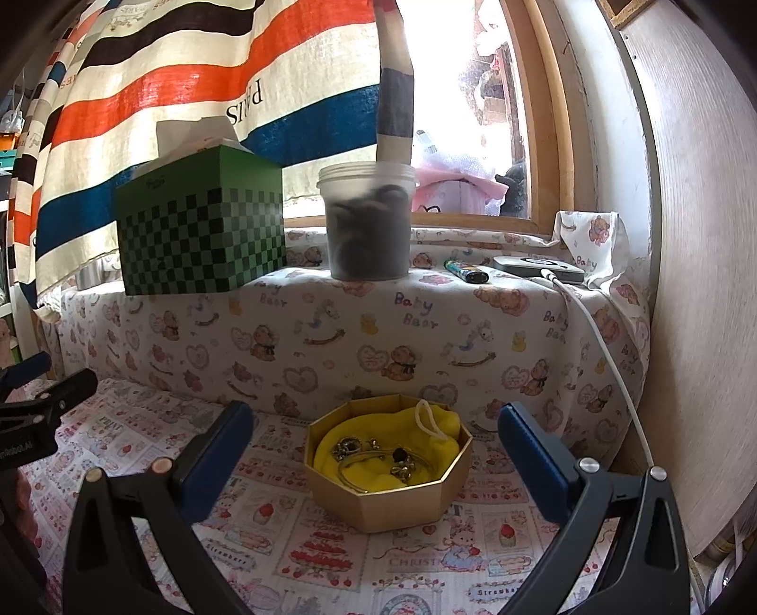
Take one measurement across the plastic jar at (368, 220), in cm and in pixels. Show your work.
Actual size ≈ 7.6 cm
Edges: (326, 221), (410, 220)
Size in the image = √((410 - 326)² + (221 - 220)²) = 84 px
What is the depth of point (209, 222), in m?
0.21
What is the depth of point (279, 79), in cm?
22.6
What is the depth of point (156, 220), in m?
0.21
